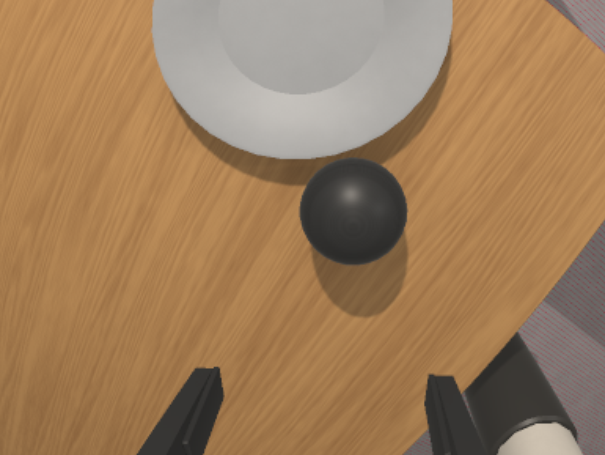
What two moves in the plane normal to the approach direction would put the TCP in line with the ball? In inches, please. right by 0.4 in / up by 1.3 in
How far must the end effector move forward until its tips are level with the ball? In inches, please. 4.3 in
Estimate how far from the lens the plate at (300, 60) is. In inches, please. 10.8 in
